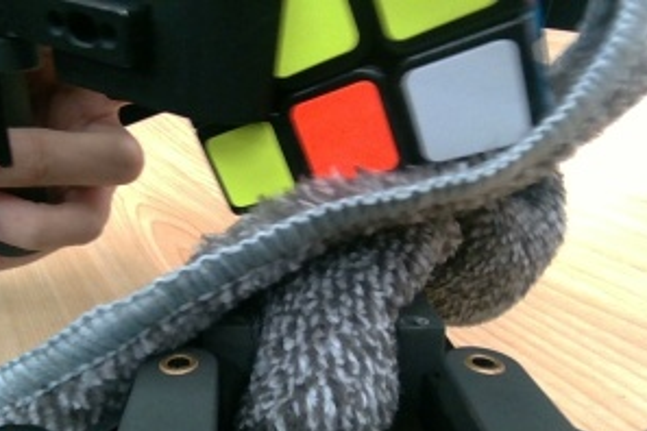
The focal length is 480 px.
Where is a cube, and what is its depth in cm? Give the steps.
Location: (369, 88)
Edge pixels: (303, 148), (387, 120)
Size in the image = sqrt((387 - 303)^2 + (148 - 120)^2) = 89 px
Real size: about 1.4 cm
Depth = focal length * real size / size in the image = 480 * 1.4 / 89 = 7.6 cm
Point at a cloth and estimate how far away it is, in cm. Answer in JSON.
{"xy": [327, 360], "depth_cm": 6.8}
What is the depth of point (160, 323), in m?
0.076
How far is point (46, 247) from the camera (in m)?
0.164
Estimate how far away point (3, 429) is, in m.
0.062
